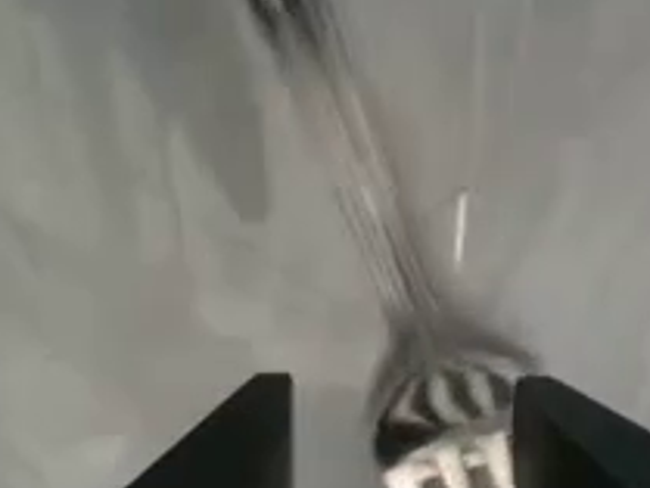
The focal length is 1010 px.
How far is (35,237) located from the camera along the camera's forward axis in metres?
0.115

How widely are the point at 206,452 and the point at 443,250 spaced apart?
46 millimetres

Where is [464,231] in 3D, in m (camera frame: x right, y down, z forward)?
(0.016, -0.001, 0.120)

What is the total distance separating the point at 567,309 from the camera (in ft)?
0.425

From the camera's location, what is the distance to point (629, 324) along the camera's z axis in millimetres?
132

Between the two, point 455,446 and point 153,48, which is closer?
point 153,48

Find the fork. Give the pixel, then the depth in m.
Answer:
[337,125], 0.109 m

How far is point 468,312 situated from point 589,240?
0.69 inches

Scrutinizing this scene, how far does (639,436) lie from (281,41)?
0.051 meters

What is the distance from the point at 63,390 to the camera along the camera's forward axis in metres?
0.131

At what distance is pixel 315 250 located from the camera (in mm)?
119

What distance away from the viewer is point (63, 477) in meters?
0.141

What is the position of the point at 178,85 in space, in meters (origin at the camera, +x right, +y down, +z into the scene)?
(-0.015, -0.016, 0.104)

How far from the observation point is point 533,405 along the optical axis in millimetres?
97

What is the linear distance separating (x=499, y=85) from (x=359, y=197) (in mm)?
20

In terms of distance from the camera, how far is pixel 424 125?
0.360 feet

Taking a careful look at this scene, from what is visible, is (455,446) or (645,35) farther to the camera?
(455,446)
